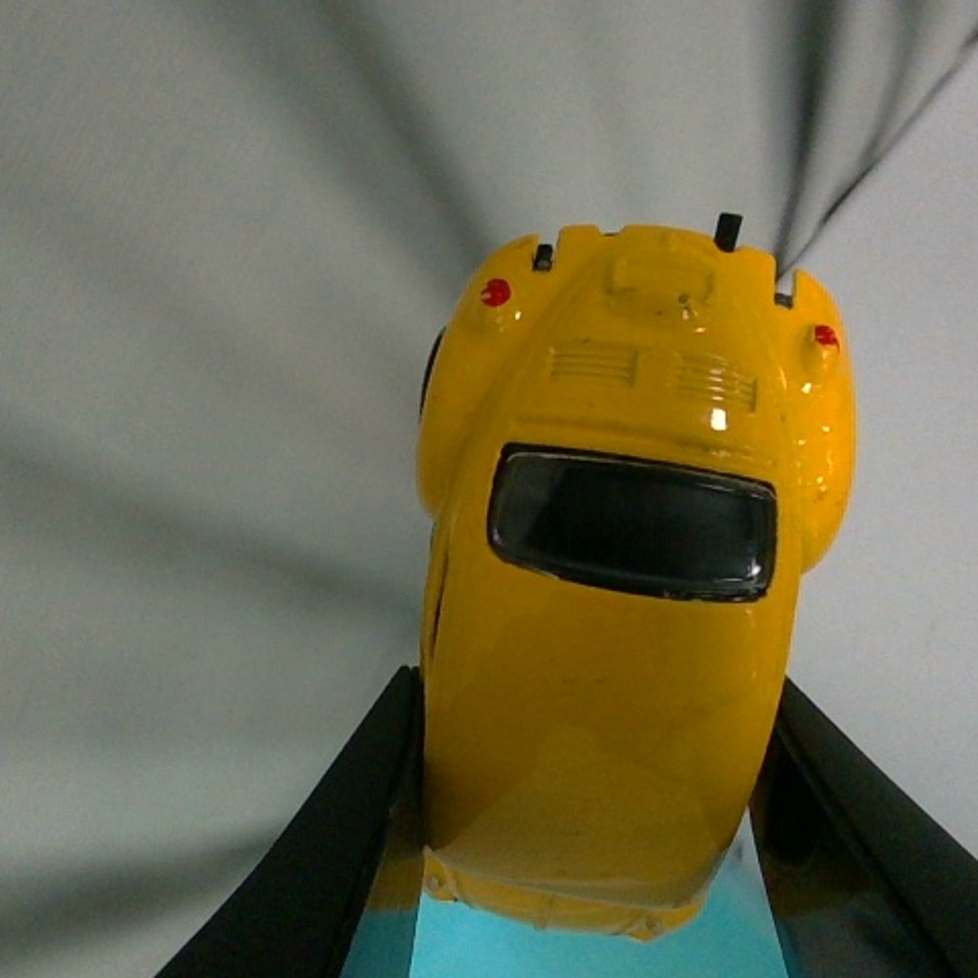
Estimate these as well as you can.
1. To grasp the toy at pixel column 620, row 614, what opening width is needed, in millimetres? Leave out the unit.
34
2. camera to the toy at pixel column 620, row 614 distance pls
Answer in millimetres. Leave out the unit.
73
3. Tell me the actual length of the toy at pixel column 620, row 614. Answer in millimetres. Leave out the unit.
75
